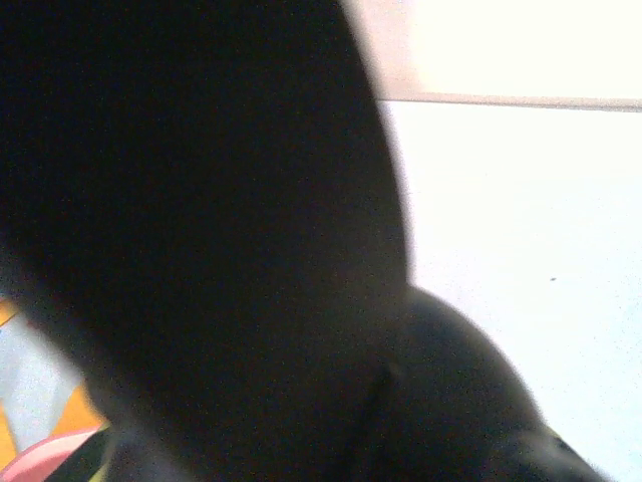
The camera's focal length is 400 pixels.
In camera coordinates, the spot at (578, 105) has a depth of 44 cm.
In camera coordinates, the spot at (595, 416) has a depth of 25 cm.
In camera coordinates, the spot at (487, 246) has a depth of 33 cm.
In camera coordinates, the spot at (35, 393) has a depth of 28 cm.
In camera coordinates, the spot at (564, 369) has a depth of 26 cm.
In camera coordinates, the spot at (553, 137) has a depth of 40 cm.
